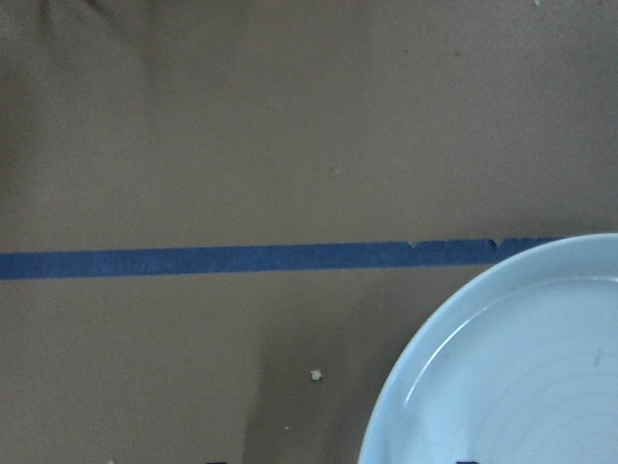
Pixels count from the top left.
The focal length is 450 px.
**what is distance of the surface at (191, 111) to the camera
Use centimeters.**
17.3 cm.

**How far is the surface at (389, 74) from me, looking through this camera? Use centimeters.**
17.9 cm.

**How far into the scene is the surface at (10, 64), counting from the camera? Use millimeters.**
173 mm.

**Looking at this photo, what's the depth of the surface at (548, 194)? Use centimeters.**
17.4 cm.

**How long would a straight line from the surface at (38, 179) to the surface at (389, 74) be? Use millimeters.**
140 mm.

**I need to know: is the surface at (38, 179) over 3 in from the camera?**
Yes.

